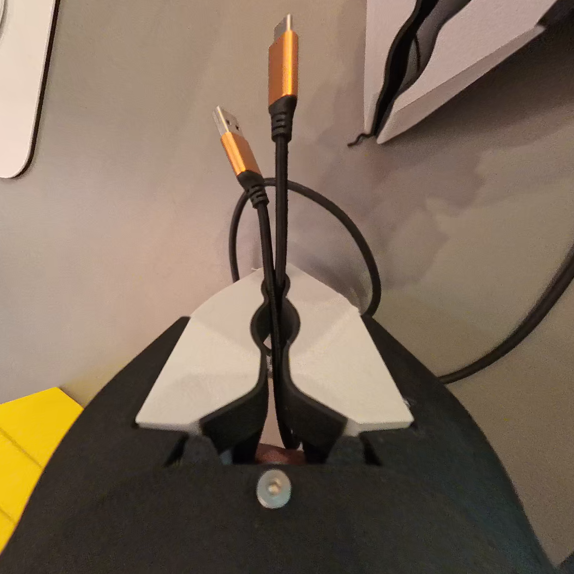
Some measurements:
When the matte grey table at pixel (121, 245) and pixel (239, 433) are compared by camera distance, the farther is the matte grey table at pixel (121, 245).
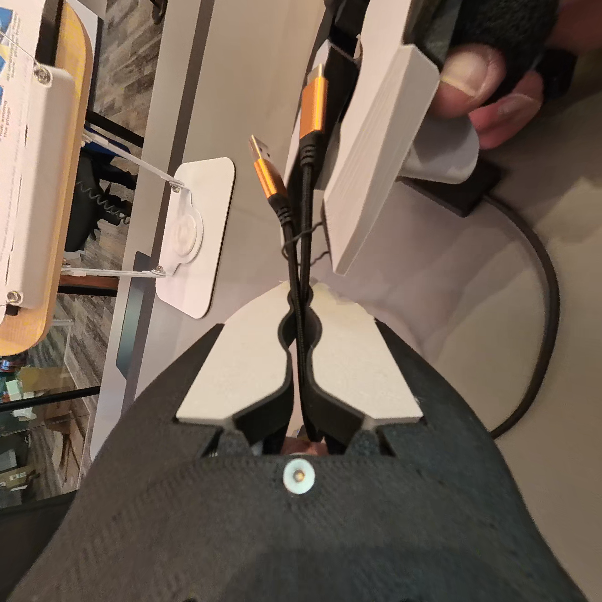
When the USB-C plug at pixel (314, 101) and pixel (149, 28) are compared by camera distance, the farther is pixel (149, 28).
